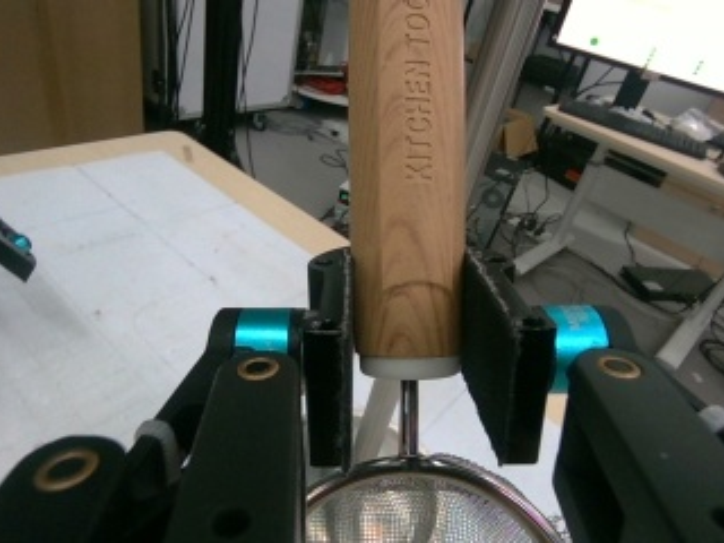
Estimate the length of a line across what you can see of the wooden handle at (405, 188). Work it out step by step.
Actual span ~ 2.1 cm
Edge pixels: (350, 190), (461, 188)
Span in the image = sqrt((461 - 350)**2 + (190 - 188)**2) = 111 px
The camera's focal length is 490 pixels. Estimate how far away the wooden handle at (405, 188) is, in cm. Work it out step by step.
Distance = focal length * actual span / span in the image = 490 * 2.1 / 111 = 9.3 cm
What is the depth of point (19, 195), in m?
0.595
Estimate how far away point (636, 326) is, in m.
1.748
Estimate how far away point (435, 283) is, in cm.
9.1
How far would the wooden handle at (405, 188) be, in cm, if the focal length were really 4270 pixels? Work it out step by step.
Distance = focal length * actual span / span in the image = 4270 * 2.1 / 111 = 80.8 cm
